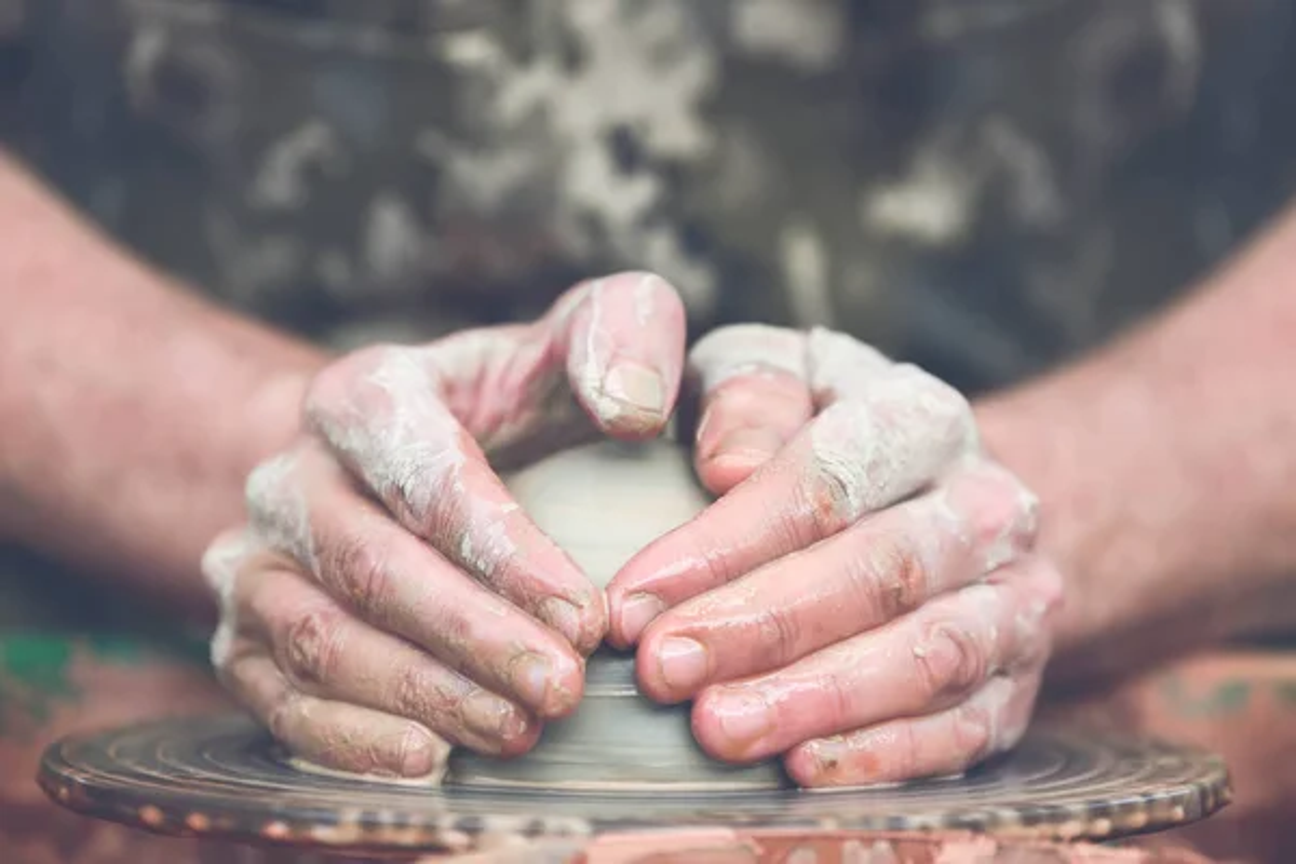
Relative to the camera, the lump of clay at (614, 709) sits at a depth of 606 millimetres.
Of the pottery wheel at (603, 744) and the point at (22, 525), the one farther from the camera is the point at (22, 525).
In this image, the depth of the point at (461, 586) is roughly 606 millimetres.
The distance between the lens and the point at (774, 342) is 687 millimetres.
